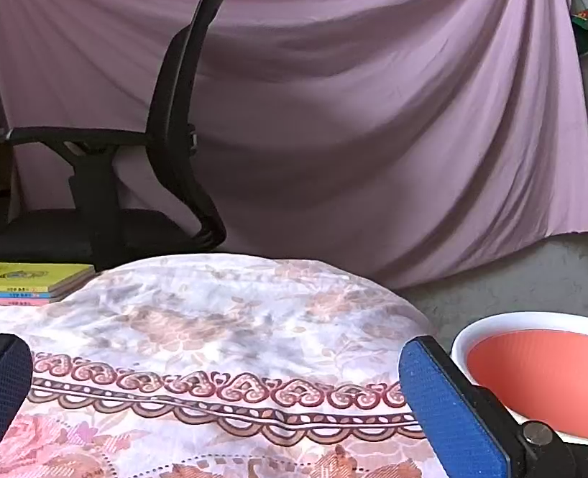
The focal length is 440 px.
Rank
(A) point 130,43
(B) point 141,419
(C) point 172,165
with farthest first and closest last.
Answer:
(A) point 130,43 → (C) point 172,165 → (B) point 141,419

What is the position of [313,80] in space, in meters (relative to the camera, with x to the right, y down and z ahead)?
(0.063, -0.434, 1.168)

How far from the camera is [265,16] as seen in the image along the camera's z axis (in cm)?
109.6

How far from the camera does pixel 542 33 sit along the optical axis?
116.8 centimetres

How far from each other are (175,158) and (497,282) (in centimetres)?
112.7

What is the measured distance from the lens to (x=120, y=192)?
1.13m

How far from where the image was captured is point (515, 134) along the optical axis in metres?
1.22

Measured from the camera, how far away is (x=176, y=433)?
0.21m

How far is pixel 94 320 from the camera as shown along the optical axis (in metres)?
0.35

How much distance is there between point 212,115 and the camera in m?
1.13

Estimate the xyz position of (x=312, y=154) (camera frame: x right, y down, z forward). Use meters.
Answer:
(0.052, -0.224, 1.178)

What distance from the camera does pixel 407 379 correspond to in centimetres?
11.3

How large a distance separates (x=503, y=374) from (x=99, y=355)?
0.41 meters

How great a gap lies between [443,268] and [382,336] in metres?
1.03

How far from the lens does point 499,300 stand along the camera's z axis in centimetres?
137.7

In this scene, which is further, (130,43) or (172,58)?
(130,43)

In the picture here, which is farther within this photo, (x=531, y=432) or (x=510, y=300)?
(x=510, y=300)

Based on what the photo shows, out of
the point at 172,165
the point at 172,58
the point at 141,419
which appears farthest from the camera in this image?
the point at 172,58

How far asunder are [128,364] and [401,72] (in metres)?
1.14

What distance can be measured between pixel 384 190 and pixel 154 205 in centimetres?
63.6

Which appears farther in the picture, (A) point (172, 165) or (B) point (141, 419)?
(A) point (172, 165)

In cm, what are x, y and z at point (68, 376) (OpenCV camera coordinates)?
(-14.2, 9.2, 25.0)

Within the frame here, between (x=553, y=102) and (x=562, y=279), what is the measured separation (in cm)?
60.6
